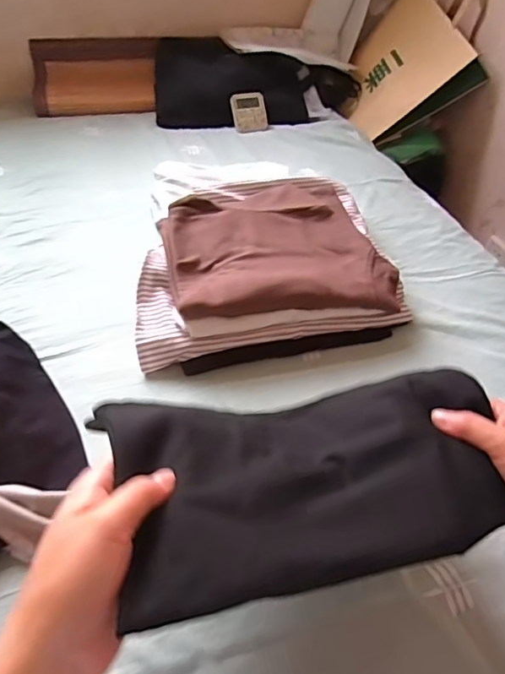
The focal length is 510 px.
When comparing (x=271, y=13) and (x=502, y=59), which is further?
(x=271, y=13)

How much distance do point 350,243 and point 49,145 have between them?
68.8 cm

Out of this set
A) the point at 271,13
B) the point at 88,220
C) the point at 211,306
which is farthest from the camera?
the point at 271,13

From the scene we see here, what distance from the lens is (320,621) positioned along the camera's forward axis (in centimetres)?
44.1

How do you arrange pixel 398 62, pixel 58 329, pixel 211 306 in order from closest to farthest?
pixel 211 306 < pixel 58 329 < pixel 398 62

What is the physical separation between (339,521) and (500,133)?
1085mm

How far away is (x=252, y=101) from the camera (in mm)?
1139

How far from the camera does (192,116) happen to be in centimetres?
112.4

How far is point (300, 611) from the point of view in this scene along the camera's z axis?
0.442 meters

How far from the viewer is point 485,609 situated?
1.460 ft

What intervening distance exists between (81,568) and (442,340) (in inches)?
21.69

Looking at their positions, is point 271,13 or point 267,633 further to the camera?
point 271,13

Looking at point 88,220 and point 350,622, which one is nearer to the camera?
point 350,622

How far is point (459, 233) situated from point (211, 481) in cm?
70.9

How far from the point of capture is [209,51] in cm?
121.6

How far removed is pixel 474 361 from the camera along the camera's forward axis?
653mm

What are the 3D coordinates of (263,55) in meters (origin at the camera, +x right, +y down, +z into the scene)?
(0.026, -0.649, 1.173)

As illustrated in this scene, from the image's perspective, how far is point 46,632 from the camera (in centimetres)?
24.4

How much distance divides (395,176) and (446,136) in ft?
1.061

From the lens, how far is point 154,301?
0.642 meters

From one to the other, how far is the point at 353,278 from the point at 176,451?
15.79 inches

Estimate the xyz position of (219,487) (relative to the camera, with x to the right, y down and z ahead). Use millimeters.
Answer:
(-20, 92, 314)

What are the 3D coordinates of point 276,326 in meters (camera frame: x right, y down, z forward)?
(0.030, -0.013, 0.627)
